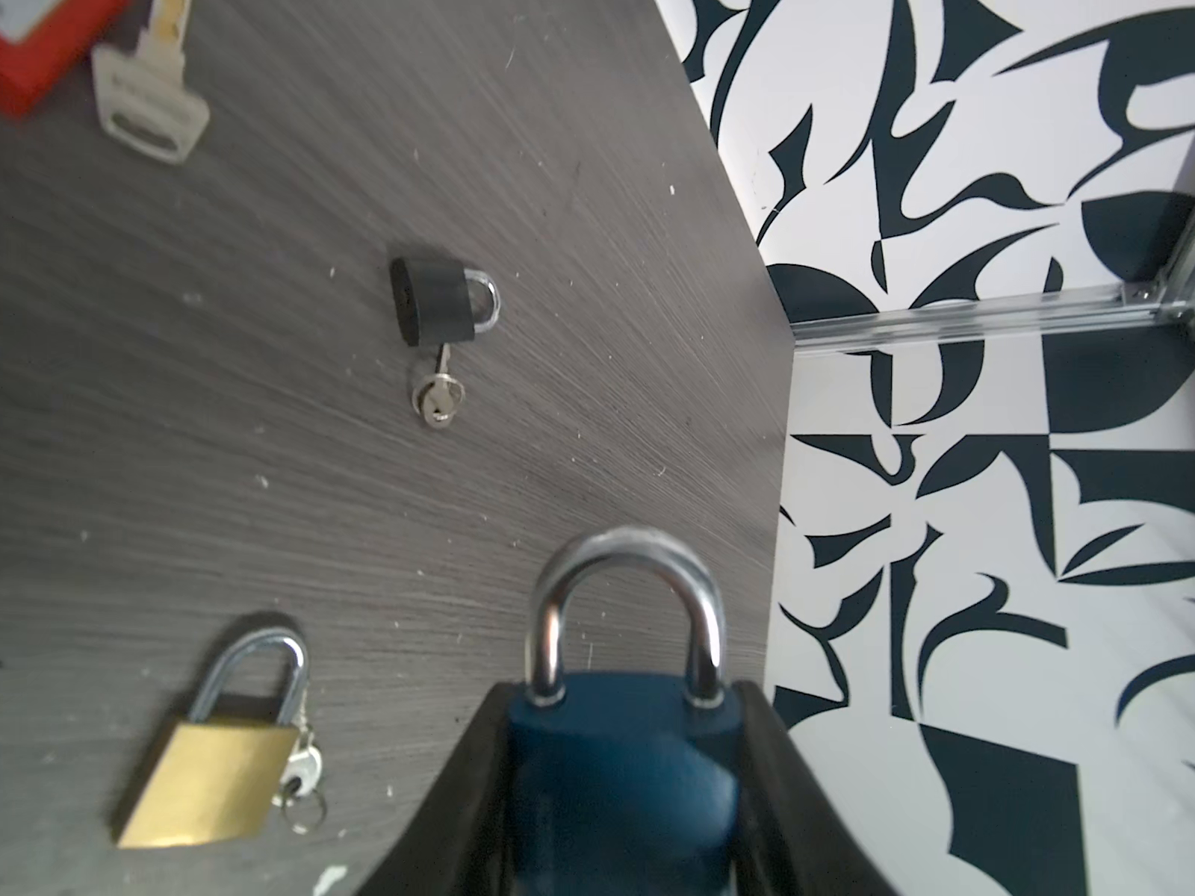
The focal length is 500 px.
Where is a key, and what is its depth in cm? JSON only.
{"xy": [154, 116], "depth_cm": 13.6}
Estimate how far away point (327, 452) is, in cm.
17.5
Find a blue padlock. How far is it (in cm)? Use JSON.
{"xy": [623, 804], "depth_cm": 7.9}
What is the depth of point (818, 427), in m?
0.746
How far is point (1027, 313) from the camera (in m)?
0.645
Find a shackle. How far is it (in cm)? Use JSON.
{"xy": [627, 546], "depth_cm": 7.6}
